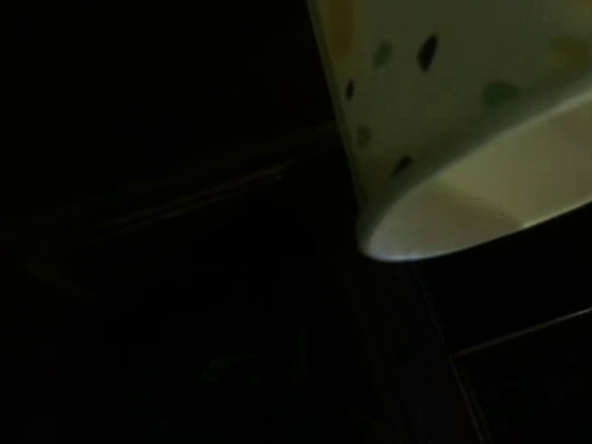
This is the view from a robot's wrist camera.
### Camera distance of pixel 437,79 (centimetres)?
Roughly 10.5 centimetres

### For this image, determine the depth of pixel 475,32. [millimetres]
Roughly 103 millimetres

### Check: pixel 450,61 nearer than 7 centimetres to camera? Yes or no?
No

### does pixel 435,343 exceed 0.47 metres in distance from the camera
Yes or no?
No

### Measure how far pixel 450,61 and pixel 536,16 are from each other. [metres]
Roughly 0.015 metres

